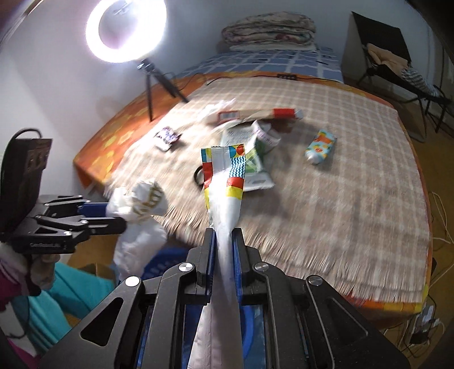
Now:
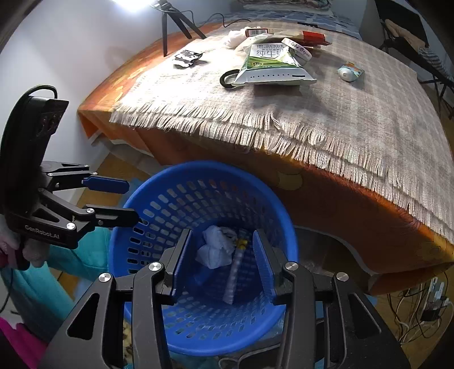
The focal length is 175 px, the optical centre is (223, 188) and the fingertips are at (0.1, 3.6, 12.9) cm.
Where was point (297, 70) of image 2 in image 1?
[258, 176]
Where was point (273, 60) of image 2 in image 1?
[240, 157]
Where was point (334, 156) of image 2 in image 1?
[281, 260]
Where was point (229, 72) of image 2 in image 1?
[202, 167]
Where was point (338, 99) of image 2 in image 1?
[298, 194]
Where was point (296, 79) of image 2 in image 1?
[255, 187]
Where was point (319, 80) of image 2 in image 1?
[283, 172]
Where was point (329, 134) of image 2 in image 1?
[281, 238]
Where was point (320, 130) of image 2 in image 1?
[272, 236]
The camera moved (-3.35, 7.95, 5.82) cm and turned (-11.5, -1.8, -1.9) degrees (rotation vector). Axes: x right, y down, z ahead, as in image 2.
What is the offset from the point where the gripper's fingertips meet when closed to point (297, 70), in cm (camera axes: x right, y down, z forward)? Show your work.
In image 1: (258, 176)
Lens distortion: too large to triangulate
Depth by eye ≈ 15.7 cm
Right of the camera ≈ 8.7 cm
Down from the camera ≈ -13.8 cm
From the fingertips = (right, down, depth) − fingertips = (8.7, -13.8, 15.7) − (0.1, 3.6, 12.9) = (8.6, -17.4, 2.8) cm
If I closed now, would that point be between the fingertips? no
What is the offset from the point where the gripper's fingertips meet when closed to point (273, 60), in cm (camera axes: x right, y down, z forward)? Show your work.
In image 1: (240, 157)
Lens distortion: too large to triangulate
Depth by eye ≈ 18.6 cm
Right of the camera ≈ 7.0 cm
Down from the camera ≈ -17.7 cm
From the fingertips = (right, down, depth) − fingertips = (7.0, -17.7, 18.6) − (0.1, 3.6, 12.9) = (6.9, -21.3, 5.7) cm
If I closed now, would that point be between the fingertips? no
